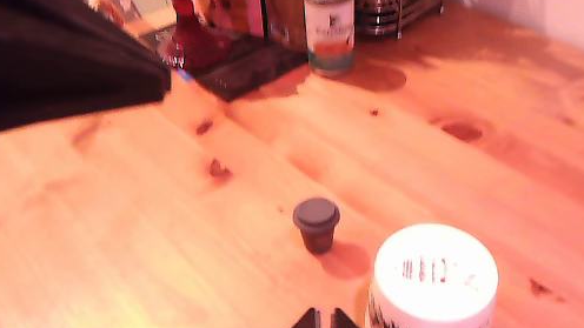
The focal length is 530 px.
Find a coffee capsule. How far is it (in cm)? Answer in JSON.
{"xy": [316, 221], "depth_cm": 39.7}
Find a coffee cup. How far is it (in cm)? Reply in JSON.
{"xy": [435, 282], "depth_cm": 29.3}
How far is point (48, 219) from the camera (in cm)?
47.6
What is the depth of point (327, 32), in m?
0.580
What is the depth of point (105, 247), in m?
0.449
